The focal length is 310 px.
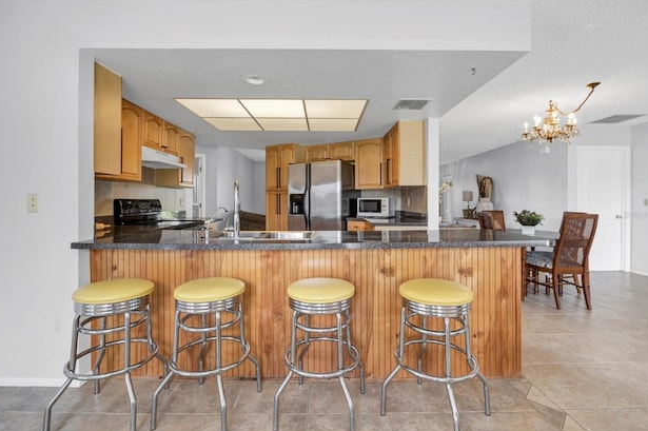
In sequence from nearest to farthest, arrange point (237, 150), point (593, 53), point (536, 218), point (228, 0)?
point (228, 0)
point (593, 53)
point (536, 218)
point (237, 150)

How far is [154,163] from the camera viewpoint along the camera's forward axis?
11.0ft

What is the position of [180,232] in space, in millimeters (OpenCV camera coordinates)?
(-1095, 129, 2354)

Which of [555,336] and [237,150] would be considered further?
[237,150]

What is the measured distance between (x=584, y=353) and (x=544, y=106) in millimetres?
2815

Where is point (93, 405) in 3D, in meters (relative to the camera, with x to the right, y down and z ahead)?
(-1.28, 1.05, 1.71)

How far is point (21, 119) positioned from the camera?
1.88 m

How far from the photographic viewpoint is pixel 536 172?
5597 mm

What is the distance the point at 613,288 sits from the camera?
13.0ft

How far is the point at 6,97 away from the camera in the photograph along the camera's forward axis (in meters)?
1.89

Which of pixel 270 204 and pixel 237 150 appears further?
pixel 237 150

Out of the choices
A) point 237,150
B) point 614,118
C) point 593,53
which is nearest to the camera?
point 593,53

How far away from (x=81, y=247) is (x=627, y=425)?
10.1 feet

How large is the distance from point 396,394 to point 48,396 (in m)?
2.02

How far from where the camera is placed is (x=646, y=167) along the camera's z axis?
461cm

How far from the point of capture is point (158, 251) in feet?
6.29

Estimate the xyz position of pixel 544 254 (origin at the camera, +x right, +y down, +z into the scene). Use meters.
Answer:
(2.60, 0.46, 3.62)

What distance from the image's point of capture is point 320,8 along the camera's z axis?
6.21ft

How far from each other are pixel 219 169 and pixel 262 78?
11.6 ft

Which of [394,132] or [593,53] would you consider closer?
[593,53]

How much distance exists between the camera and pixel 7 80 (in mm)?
1890

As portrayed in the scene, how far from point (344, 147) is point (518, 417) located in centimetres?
391

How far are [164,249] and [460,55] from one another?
2.17m
